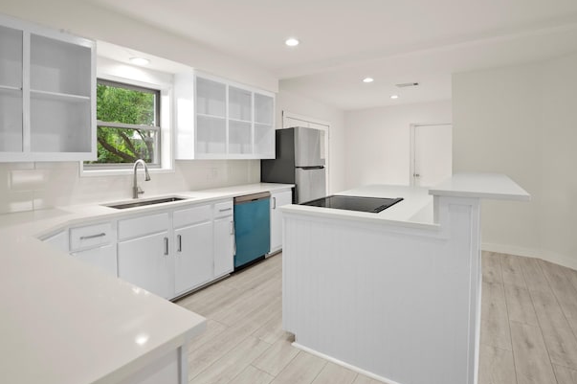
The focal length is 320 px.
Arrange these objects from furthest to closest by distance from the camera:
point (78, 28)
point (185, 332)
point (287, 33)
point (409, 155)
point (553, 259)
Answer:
point (409, 155) → point (553, 259) → point (287, 33) → point (78, 28) → point (185, 332)

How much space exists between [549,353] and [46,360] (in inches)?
107

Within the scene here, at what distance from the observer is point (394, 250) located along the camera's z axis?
5.75ft

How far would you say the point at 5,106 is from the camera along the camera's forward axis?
2.07m

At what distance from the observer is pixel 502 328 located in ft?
7.97

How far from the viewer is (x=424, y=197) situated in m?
2.67

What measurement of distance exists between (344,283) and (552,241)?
3.49m

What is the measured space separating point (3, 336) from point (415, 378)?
5.91 ft

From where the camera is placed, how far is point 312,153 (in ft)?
15.2

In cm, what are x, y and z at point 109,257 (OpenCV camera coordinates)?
(-128, 46, 229)

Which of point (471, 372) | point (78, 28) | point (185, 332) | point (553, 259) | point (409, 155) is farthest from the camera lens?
point (409, 155)

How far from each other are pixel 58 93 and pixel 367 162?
19.5ft

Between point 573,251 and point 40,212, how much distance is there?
526 centimetres

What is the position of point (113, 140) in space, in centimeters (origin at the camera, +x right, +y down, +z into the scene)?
(-167, -49, 306)

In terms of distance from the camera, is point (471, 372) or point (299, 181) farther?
point (299, 181)

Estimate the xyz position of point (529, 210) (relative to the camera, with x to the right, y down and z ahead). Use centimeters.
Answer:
(303, 23, 414)

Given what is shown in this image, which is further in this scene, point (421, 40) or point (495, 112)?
point (495, 112)

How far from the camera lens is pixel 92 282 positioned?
2.99 ft

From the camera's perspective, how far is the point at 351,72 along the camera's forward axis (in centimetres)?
434

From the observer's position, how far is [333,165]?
689cm

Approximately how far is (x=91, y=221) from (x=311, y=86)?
12.7ft

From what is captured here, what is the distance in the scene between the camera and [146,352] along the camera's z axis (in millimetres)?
581

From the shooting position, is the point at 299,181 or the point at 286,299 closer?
the point at 286,299
